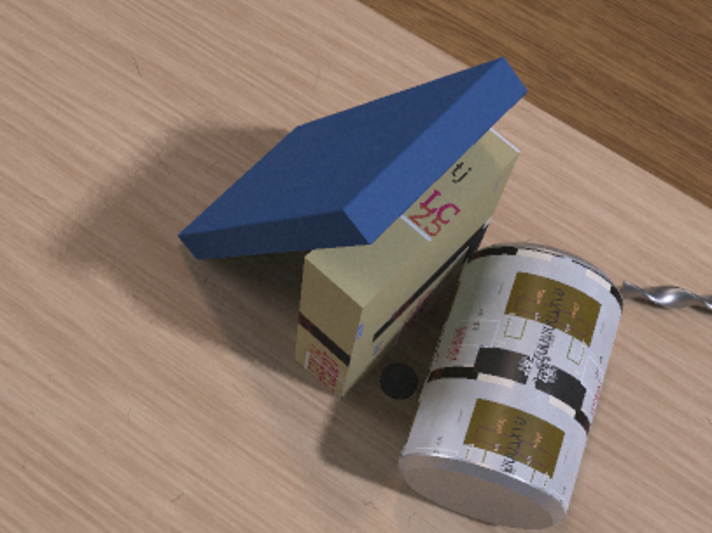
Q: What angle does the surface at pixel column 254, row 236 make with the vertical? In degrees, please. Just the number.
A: 0
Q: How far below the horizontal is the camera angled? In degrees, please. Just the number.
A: 66
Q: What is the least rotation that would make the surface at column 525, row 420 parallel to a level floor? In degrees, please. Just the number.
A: 9
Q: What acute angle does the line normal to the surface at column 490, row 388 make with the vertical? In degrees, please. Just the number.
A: 18
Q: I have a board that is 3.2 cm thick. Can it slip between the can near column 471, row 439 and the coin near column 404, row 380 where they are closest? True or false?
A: false
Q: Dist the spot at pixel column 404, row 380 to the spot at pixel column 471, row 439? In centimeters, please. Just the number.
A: 8.6
